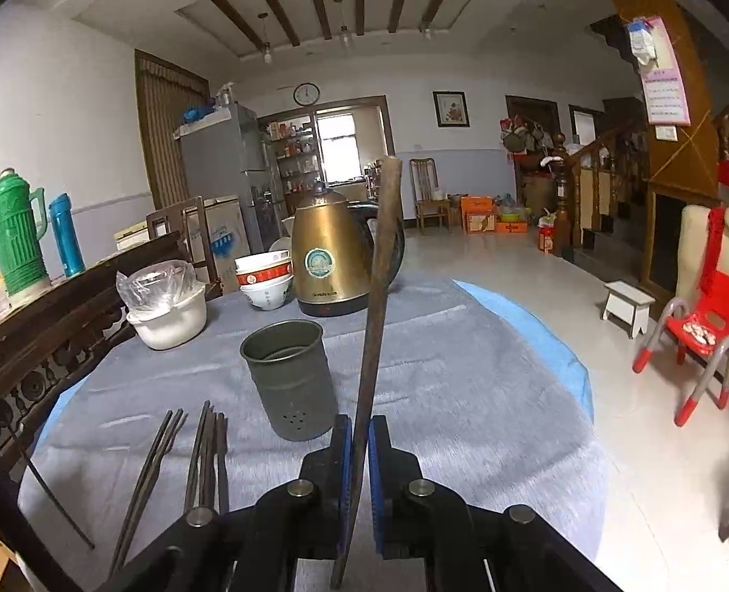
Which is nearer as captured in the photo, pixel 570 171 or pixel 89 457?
pixel 89 457

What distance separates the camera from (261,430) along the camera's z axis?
0.314 meters

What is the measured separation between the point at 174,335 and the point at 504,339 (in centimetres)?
56.2

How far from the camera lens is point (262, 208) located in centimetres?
306.8

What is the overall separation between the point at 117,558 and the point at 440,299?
1.967ft

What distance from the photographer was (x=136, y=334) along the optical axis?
713 mm

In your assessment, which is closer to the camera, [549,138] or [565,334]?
[565,334]

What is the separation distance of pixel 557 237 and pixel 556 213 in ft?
0.754

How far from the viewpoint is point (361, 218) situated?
55.9 cm

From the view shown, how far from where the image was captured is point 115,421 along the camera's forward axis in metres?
0.341

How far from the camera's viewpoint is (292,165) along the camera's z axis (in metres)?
4.412

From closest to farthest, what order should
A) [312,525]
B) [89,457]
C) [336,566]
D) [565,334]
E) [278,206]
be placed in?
[312,525], [336,566], [89,457], [565,334], [278,206]

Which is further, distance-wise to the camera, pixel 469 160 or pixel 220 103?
pixel 469 160

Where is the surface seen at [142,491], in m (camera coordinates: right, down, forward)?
(-0.228, 0.190, 0.229)

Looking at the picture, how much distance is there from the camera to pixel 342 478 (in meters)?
0.077

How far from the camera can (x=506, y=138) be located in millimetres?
4141

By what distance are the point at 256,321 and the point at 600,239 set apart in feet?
9.532

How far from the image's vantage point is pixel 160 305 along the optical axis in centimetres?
51.0

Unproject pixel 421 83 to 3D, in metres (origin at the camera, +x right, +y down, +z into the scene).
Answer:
(0.816, -3.087, 3.923)

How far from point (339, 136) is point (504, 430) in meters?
4.888

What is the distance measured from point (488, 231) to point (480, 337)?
3.878 meters

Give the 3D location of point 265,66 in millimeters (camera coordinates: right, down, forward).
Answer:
(-1283, -3172, 3476)

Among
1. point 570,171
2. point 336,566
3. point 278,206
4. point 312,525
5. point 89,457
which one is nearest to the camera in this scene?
point 312,525
